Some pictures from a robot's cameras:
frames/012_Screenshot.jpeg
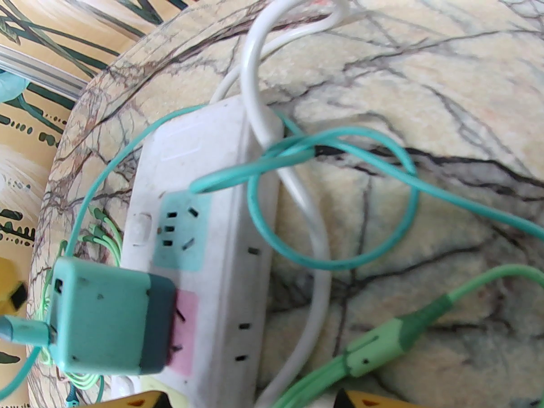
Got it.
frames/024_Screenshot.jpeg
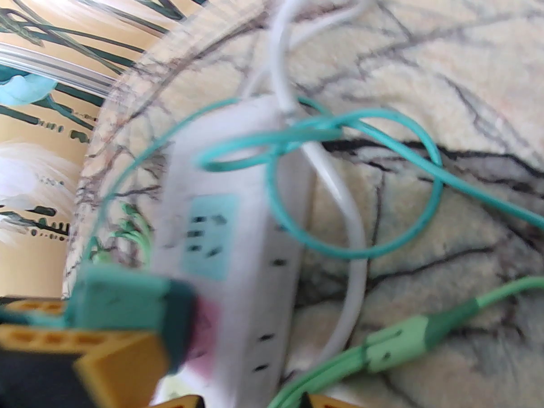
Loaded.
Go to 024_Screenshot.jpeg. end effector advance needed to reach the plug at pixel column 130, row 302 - 18 millimeters
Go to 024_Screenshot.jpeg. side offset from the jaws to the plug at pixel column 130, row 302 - left: 46 millimeters
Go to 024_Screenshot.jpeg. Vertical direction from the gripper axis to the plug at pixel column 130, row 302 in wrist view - up
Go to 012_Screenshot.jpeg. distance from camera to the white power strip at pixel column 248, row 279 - 114 millimeters
